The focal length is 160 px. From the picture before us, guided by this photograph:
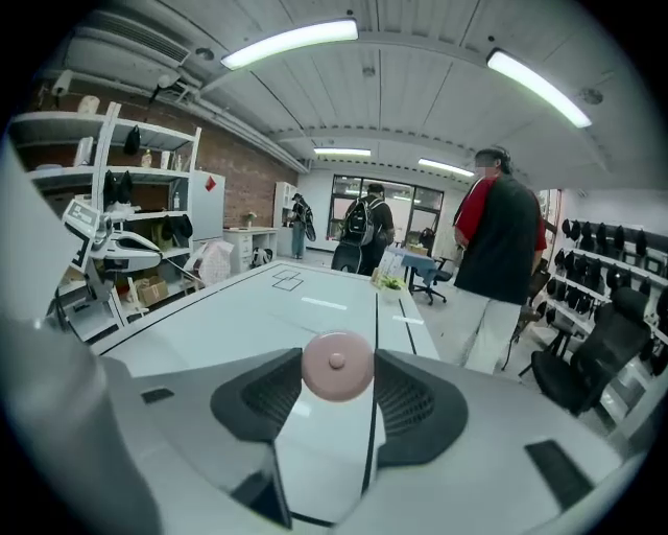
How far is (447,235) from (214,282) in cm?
539.5

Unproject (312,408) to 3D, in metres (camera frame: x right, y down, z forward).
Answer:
(-0.031, 0.171, 0.160)

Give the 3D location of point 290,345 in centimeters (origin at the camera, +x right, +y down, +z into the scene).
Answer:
(-8.3, 13.1, 26.0)

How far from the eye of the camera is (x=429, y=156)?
110.22 inches

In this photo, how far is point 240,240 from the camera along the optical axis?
2.40 m

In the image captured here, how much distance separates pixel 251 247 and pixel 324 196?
3.01 m

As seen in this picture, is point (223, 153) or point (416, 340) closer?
point (416, 340)

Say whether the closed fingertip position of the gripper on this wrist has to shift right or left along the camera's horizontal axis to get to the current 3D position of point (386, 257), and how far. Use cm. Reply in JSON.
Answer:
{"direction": "right", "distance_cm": 18.4}

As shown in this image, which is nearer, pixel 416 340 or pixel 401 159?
pixel 416 340

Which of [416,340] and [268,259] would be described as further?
[268,259]

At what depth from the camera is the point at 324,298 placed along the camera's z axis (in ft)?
1.44

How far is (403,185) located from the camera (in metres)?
4.15

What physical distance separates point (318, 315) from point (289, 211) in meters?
4.53

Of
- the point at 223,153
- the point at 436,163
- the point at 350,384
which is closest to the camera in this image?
the point at 350,384

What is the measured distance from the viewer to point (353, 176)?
14.152 ft

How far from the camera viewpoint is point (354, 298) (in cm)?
46.3

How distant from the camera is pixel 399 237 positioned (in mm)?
4702

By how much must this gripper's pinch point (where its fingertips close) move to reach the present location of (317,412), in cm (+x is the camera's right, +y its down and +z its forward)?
(-1.7, 12.0, 4.9)

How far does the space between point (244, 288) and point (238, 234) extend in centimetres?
244.3

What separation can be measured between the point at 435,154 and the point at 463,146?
0.69 meters

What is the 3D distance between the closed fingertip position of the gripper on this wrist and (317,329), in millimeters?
217

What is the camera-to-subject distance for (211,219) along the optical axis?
1689 millimetres

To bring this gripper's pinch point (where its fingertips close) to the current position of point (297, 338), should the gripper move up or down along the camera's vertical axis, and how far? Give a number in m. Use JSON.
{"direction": "down", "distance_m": 0.072}

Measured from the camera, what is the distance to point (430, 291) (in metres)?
2.49

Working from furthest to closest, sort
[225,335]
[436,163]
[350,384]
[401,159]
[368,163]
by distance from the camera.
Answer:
[368,163] > [401,159] > [436,163] > [225,335] > [350,384]

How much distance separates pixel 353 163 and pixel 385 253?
4810mm

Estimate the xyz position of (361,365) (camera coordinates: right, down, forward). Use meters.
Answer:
(0.016, 0.062, 0.095)
